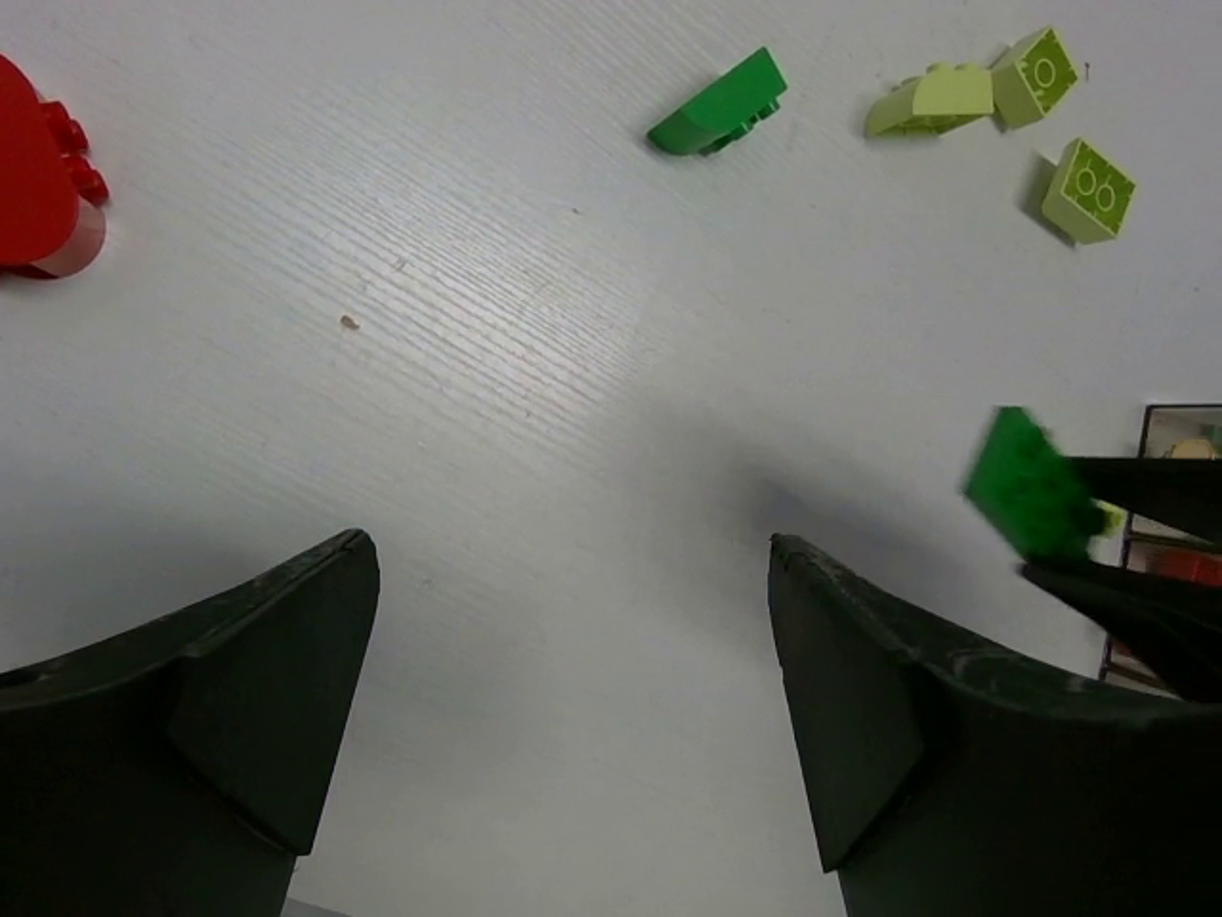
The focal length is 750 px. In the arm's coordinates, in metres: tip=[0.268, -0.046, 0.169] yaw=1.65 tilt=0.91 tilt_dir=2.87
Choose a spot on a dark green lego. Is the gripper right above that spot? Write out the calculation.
Dark green lego: at (1024, 486)
Where the gripper would land: (426, 490)
Gap right in the picture ~ 0.154 m
Gap up in the picture ~ 0.006 m
Picture right, in the arm's axes = (cos(yaw), sin(yaw)) = (cos(1.65), sin(1.65)) = (-0.079, 0.997)
Picture up, in the arm's axes = (-sin(yaw), cos(yaw)) = (-0.997, -0.079)
Move = gap right * picture right + gap up * picture up = 0.154 * (-0.079, 0.997) + 0.006 * (-0.997, -0.079) = (-0.018, 0.153) m
Goal = tip + move = (0.268, -0.046) + (-0.018, 0.153) = (0.250, 0.107) m
Distance to move = sqrt((-0.018)**2 + 0.153**2) = 0.154 m
Lined up (within 0.02 m)? 0.154 >= 0.02, so no
